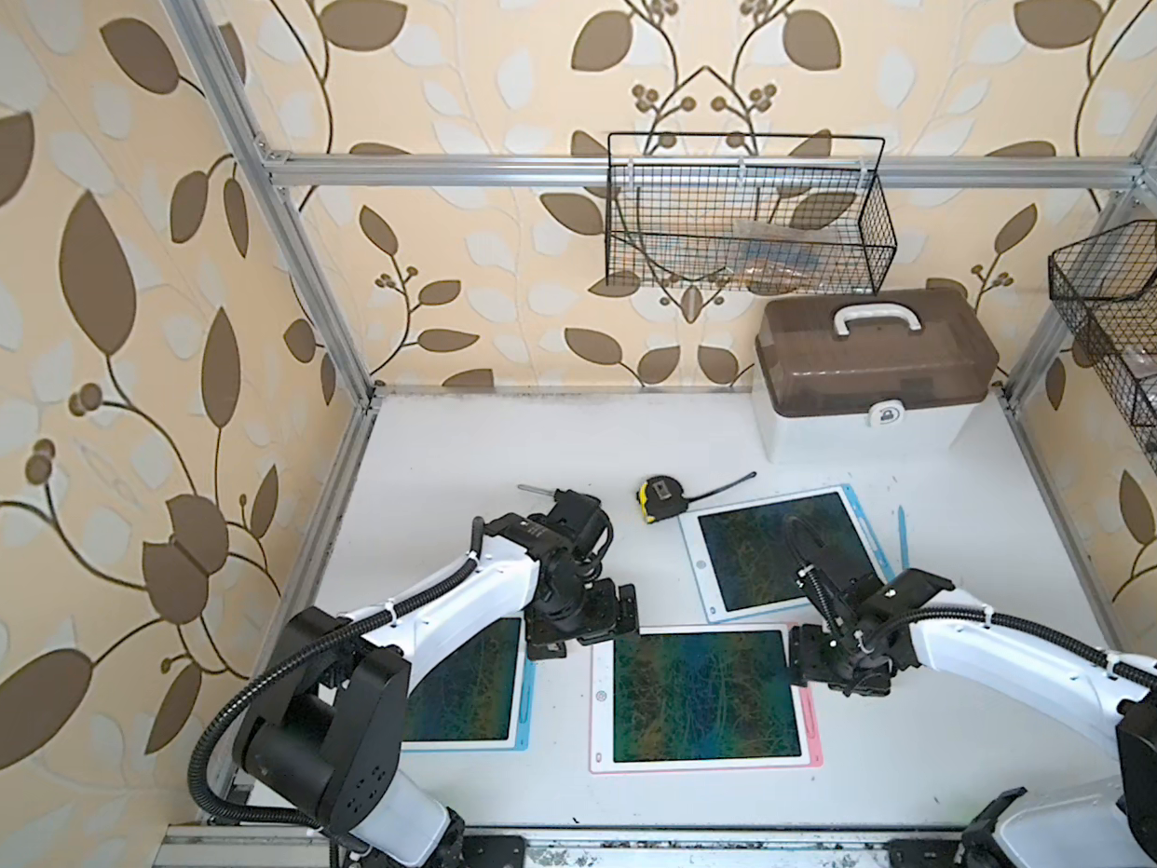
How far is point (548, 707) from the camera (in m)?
0.886
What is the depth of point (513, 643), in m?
0.935
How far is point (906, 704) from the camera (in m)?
0.876
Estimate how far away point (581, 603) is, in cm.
75.7
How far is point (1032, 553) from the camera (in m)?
1.023
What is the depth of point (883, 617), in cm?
61.7
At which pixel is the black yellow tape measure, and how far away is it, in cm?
(659, 498), 104.7 cm
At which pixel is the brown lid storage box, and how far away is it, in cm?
(840, 386), 108.8 cm
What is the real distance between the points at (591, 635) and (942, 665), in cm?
36.9
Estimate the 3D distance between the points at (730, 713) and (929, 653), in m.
0.345
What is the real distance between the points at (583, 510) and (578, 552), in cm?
4.7
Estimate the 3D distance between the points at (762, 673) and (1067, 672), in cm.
45.5
